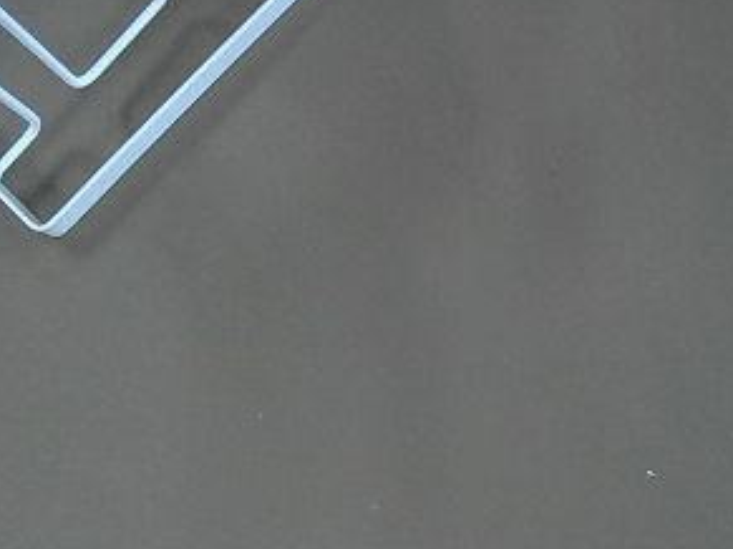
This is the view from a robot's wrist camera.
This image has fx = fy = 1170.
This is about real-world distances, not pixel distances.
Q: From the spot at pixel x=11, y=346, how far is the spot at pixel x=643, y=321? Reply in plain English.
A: Roughly 20.2cm in a straight line.
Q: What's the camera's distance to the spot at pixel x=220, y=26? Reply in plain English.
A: 38.5cm or so.
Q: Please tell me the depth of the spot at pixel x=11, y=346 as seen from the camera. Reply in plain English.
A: 38.2cm.
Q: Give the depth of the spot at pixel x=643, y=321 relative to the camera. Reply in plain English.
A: About 36.3cm from the camera.
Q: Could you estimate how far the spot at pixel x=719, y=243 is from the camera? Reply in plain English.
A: I'd say 36.4cm.
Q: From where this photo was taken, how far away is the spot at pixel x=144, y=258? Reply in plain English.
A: 38.1cm, roughly.
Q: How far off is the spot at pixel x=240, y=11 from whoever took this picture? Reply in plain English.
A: Looks like 38.5cm.
